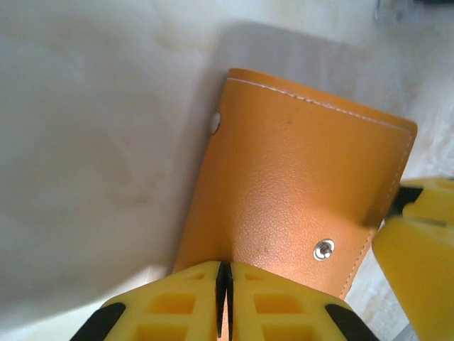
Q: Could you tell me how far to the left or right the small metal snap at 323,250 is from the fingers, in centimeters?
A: right: 3.5cm
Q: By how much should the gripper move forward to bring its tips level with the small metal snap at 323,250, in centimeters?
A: 0.8cm
